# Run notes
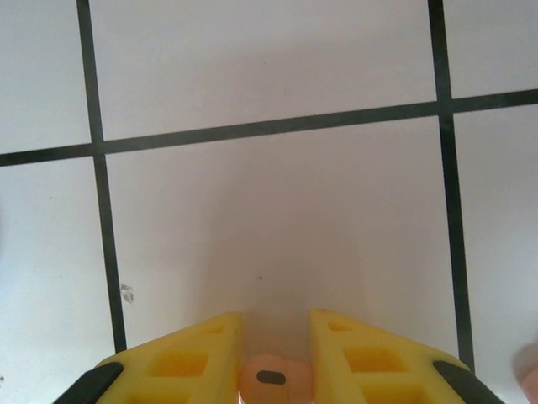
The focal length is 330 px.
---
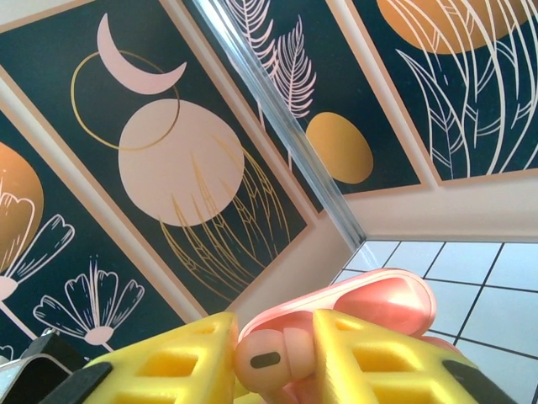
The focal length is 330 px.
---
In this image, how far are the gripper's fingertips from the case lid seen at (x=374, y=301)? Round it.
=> 0.03m.
